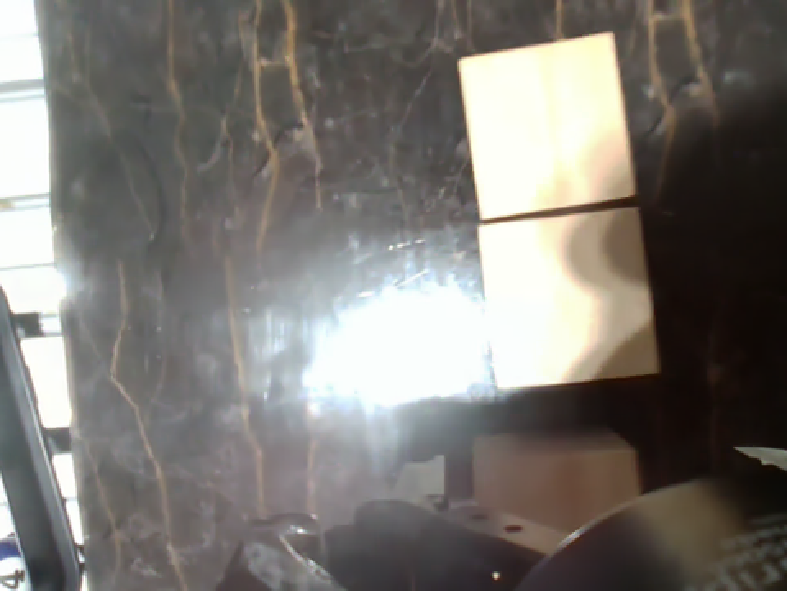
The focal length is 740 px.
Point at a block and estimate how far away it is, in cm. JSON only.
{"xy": [540, 89], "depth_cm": 22.6}
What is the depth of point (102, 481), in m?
0.279
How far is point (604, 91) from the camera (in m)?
0.225
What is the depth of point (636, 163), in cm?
27.1
